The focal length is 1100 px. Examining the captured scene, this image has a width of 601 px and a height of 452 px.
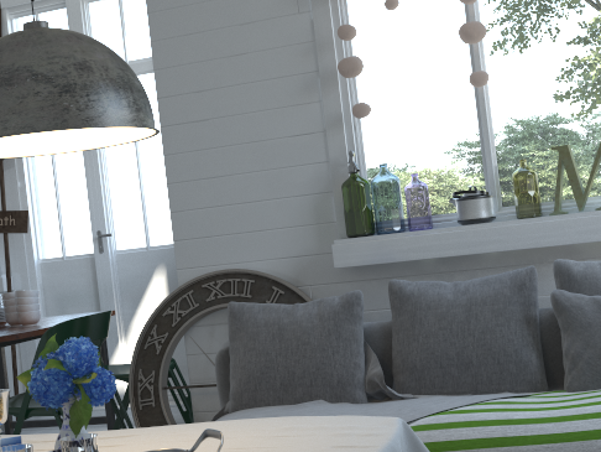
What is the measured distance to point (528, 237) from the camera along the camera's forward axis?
501 cm

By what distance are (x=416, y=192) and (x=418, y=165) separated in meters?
9.32

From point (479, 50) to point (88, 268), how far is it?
413 cm

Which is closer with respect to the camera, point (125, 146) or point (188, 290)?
point (188, 290)

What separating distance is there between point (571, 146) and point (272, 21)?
1.54 m

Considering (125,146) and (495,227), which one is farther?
(125,146)

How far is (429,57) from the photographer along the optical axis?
534 centimetres

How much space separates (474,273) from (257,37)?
1.56 metres

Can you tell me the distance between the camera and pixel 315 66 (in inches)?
213

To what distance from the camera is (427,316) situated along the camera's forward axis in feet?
15.6

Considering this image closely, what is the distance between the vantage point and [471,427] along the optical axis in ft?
13.1

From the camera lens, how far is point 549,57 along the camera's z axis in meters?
5.20

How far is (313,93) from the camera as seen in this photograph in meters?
5.42

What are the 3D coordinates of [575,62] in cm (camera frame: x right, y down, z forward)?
(124, -74, 517)

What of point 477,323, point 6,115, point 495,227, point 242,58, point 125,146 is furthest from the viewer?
point 125,146

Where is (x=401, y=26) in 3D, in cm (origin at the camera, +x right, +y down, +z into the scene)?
(48, -96, 537)

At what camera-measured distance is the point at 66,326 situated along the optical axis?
523 centimetres

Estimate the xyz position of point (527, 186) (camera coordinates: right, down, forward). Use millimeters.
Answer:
(2574, -450, 12942)

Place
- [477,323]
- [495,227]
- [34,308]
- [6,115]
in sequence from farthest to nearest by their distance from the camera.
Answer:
[34,308] → [495,227] → [477,323] → [6,115]

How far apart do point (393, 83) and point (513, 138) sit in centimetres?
62

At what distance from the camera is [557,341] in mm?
4676

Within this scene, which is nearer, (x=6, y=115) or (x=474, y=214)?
(x=6, y=115)

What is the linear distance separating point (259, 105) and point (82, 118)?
9.43 ft
